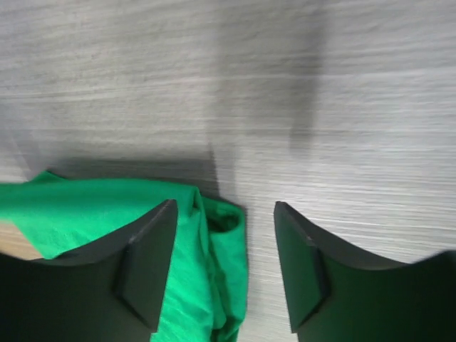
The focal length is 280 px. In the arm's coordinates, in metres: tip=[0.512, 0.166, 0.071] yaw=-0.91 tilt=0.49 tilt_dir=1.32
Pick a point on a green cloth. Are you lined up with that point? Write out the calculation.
Green cloth: pixel (59, 213)
Spot straight below the gripper: (247, 164)
Gap right in the picture: about -0.124 m
Gap up in the picture: about -0.036 m
Picture right, in the arm's axes = (cos(yaw), sin(yaw)) = (cos(-0.91), sin(-0.91)) = (0.614, -0.790)
Picture up, in the arm's axes = (-sin(yaw), cos(yaw)) = (0.790, 0.614)
Move = gap right * picture right + gap up * picture up = -0.124 * (0.614, -0.790) + (-0.036) * (0.790, 0.614) = (-0.105, 0.076) m
Target = tip + move = (0.512, 0.166) + (-0.105, 0.076) = (0.407, 0.242) m
Length of the move = sqrt((-0.105)^2 + 0.076^2) = 0.130 m
Lined up (within 0.02 m)? 0.130 >= 0.02, so no
